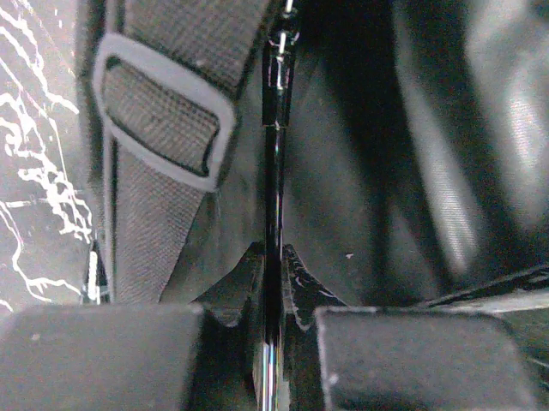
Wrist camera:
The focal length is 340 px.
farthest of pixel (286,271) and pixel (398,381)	Pixel (286,271)
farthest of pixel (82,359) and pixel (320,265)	Pixel (320,265)
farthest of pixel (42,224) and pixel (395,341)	Pixel (42,224)
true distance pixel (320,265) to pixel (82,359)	239 mm
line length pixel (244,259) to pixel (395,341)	94 mm
